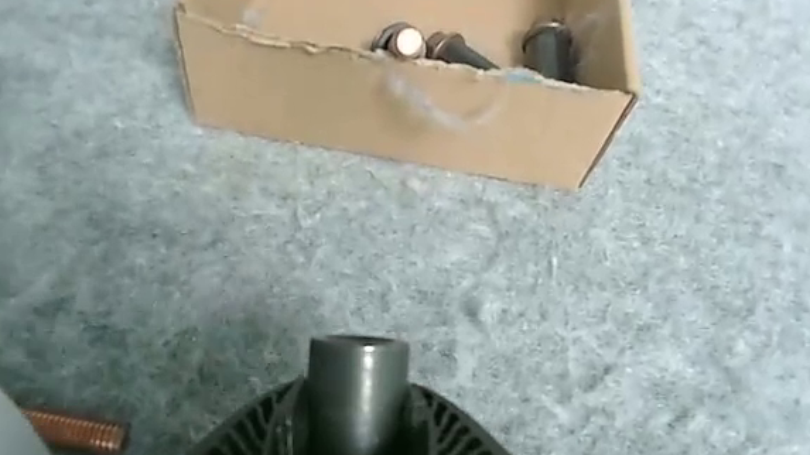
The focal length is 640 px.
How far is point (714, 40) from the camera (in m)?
0.311
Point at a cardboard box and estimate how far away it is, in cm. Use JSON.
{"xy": [386, 115], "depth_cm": 22.1}
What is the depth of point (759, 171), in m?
0.266
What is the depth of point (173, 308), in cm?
19.8
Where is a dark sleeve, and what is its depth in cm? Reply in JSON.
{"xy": [355, 365], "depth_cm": 11.8}
